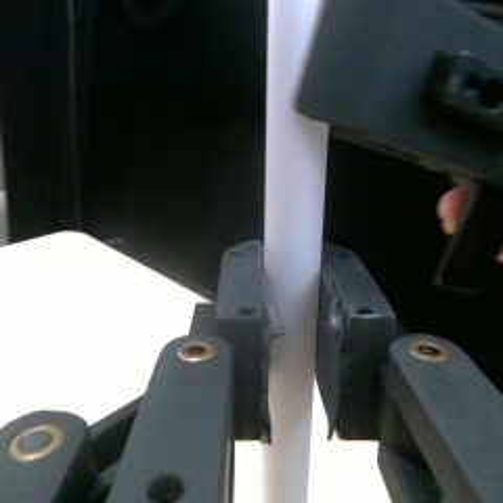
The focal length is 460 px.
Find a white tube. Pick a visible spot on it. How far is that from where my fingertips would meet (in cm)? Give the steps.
Where the fingertips would meet: at (282, 281), depth ≈ 11.4 cm
White tube: at (288, 455), depth ≈ 11.2 cm
Ahead = object depth − fingertip depth = 11.2 − 11.4 = -0.2 cm
Right of the fingertips ≈ 0.1 cm
Down from the fingertips ≈ 4.3 cm
Straight-line distance = √(ahead² + right² + down²) = √((-0.2)² + 0.1² + 4.3²) = 4.3 cm
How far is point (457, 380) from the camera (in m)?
0.066
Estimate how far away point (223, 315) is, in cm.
7.9
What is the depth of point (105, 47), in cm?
143.7
